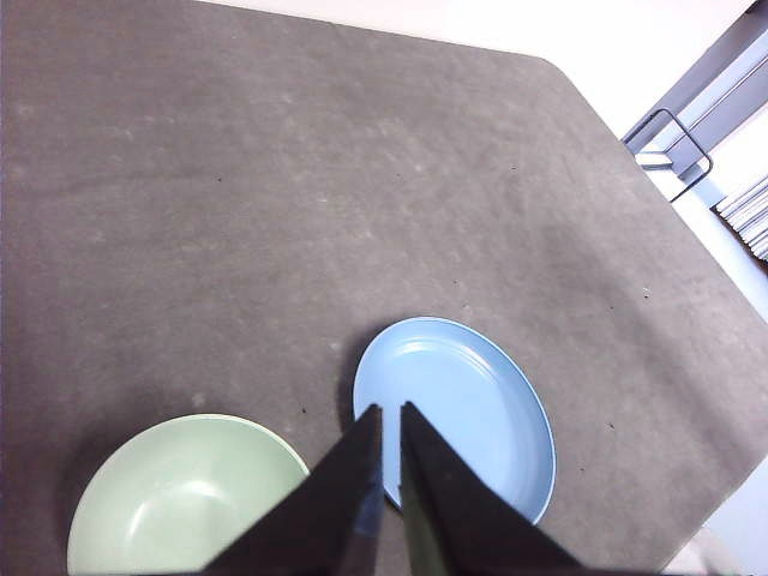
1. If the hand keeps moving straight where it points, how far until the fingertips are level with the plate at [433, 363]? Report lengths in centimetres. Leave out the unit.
35.2
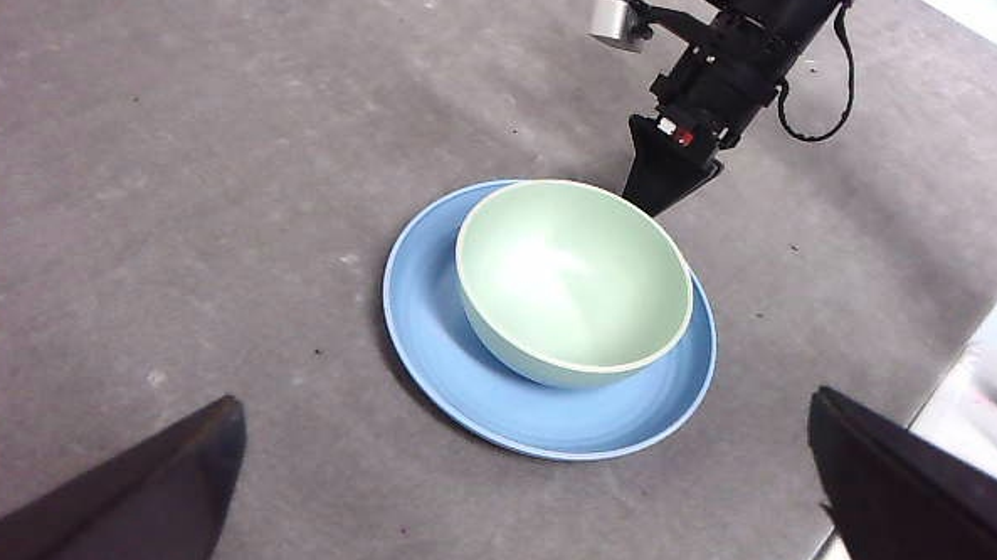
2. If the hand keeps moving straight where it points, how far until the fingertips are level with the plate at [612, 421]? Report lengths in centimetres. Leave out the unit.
25.2
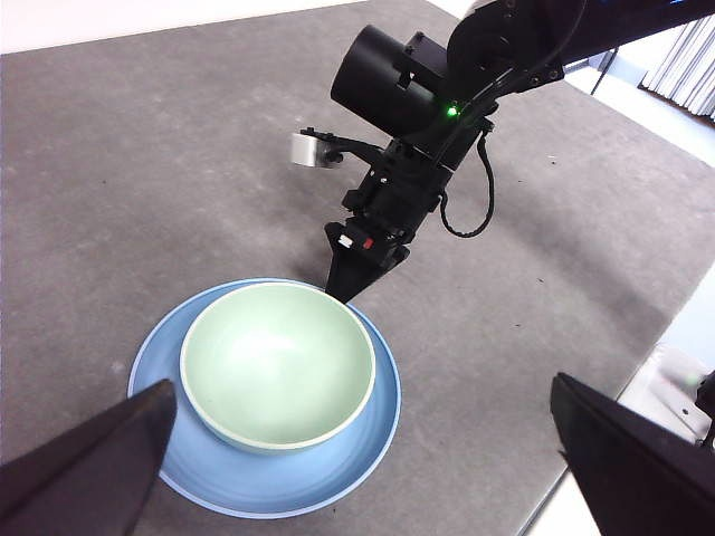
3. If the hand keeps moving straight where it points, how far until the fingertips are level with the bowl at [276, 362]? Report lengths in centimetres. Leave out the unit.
23.8
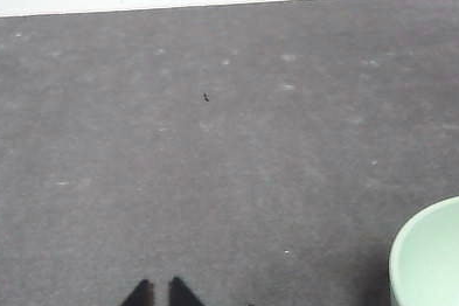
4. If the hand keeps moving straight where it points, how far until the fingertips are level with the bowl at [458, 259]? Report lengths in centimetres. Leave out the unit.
11.6
